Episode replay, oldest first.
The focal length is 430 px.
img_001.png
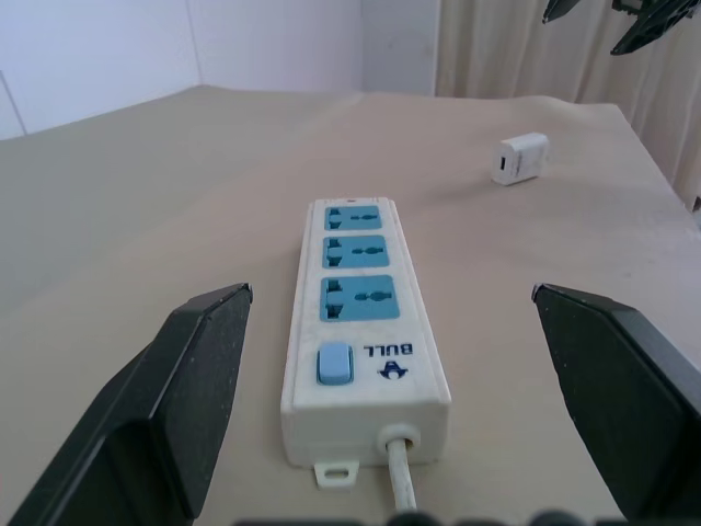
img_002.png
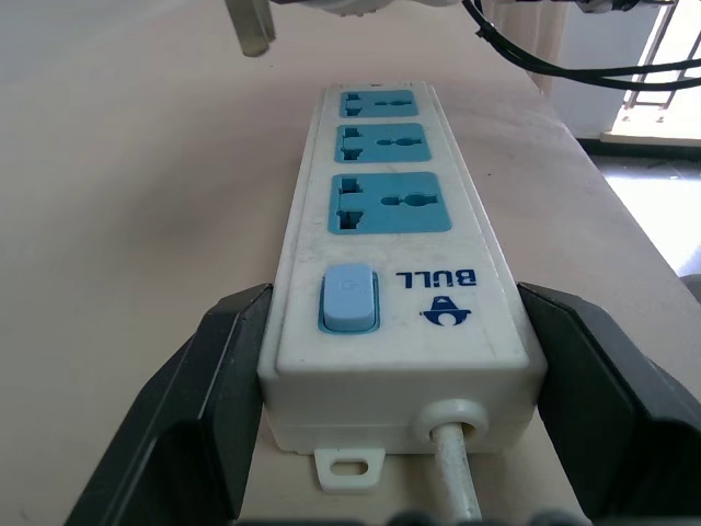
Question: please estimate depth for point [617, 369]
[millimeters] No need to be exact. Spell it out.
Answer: sixty-four millimetres

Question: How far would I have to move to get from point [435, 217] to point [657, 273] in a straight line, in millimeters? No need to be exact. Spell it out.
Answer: ninety-six millimetres

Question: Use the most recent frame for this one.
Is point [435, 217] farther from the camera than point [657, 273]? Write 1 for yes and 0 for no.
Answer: 0

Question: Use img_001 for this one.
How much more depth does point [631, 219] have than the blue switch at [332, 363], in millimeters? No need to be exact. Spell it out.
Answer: one hundred sixty-eight millimetres

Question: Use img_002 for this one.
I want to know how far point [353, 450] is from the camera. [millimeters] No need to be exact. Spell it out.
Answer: ninety-five millimetres

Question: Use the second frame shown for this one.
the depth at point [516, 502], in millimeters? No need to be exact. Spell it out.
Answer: ninety-four millimetres

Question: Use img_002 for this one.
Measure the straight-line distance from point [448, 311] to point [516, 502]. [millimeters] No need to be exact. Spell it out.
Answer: forty-six millimetres

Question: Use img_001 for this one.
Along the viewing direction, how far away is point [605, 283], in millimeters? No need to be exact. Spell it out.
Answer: two hundred forty-six millimetres

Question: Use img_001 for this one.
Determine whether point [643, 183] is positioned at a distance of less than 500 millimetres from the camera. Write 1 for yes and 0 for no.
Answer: 1

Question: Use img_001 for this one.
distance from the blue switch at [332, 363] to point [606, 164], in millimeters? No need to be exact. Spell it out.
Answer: three hundred ninety-six millimetres

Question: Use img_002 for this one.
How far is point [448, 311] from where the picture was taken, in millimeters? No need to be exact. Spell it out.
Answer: ninety-one millimetres

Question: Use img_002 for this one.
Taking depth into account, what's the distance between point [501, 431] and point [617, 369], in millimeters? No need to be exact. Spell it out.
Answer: thirty-six millimetres

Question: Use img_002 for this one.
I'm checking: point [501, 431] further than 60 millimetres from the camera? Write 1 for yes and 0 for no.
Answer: 1

